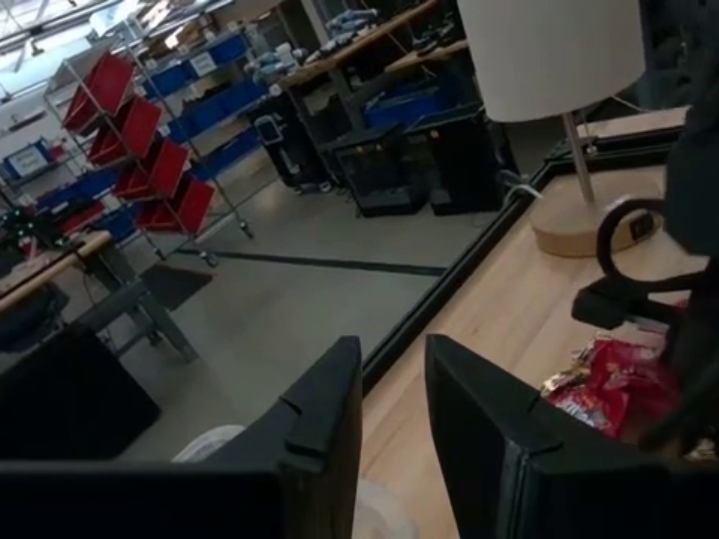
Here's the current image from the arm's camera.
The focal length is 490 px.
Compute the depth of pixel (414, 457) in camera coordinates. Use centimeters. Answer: Roughly 41.8 cm.
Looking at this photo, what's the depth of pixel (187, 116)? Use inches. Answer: Roughly 181.2 in.
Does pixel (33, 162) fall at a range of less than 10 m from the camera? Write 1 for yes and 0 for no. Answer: 1
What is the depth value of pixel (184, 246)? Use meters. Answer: Roughly 4.534 m.
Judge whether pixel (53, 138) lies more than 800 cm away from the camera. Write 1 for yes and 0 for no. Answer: 0
